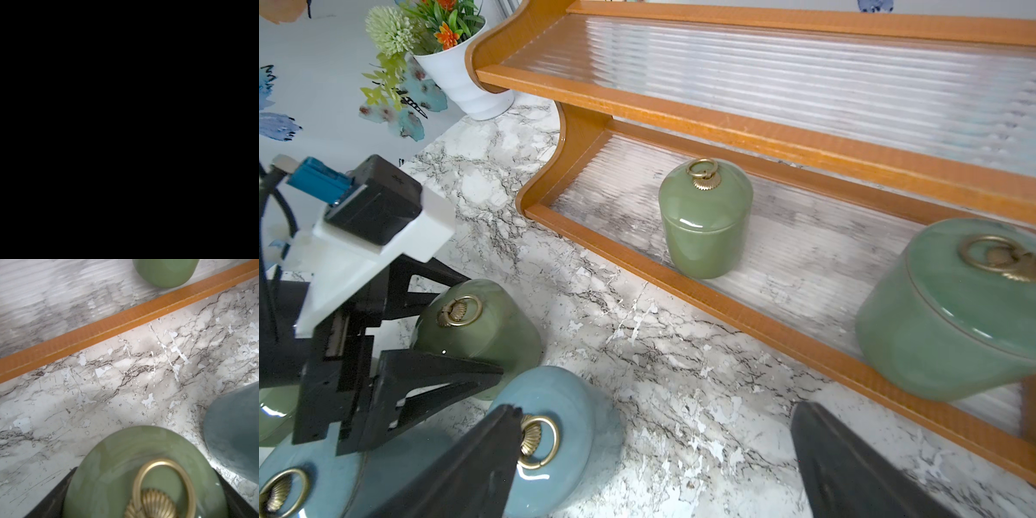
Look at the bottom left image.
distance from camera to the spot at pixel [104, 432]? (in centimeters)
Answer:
About 14.5 centimeters
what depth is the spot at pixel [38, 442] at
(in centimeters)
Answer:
About 14.3 centimeters
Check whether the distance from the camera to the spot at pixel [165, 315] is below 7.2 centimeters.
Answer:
No
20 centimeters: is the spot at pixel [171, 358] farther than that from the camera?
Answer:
No
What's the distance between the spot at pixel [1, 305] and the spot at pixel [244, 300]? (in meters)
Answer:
About 0.295 meters
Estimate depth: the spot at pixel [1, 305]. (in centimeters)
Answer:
About 17.4 centimeters
